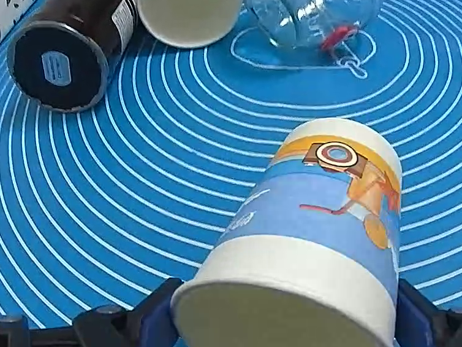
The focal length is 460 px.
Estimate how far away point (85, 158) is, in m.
0.238
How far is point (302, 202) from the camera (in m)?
0.127
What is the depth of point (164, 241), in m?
0.202
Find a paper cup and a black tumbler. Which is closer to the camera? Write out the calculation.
Paper cup: at (288, 305), depth ≈ 10.5 cm
Black tumbler: at (64, 56), depth ≈ 23.5 cm
Comparison: 10.5 < 23.5
Closer: paper cup
